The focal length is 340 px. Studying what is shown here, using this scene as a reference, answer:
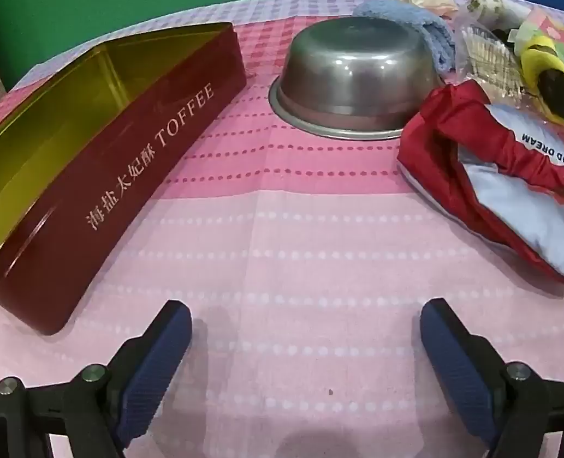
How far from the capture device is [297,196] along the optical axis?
15.6 centimetres

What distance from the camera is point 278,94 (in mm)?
205

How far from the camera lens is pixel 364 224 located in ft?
0.456

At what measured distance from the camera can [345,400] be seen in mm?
97

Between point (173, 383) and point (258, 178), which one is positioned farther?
point (258, 178)

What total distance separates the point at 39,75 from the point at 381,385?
2.219 feet

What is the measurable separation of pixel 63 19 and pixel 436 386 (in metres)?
0.766

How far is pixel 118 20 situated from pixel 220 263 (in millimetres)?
583

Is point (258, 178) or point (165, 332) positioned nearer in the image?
point (165, 332)

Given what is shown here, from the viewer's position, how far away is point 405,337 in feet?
0.349

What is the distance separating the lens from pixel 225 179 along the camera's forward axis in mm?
172

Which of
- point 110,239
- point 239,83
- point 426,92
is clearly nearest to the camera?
point 110,239

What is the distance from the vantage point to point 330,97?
7.00 inches

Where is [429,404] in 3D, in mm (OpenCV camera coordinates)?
(46, 57, 90)

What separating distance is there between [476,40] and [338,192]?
18.8 cm

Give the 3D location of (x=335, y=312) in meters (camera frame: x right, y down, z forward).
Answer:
(0.019, 0.030, 0.117)

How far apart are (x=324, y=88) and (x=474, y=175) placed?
0.100m

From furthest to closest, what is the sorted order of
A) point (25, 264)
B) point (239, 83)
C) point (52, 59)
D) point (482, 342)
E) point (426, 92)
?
point (52, 59)
point (239, 83)
point (426, 92)
point (25, 264)
point (482, 342)

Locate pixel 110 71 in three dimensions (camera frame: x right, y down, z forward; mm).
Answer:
(-177, -156, 282)

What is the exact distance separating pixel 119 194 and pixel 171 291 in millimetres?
56

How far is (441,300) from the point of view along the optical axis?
0.328 feet

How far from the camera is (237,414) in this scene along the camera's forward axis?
0.100 metres

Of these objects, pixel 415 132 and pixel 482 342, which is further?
pixel 415 132
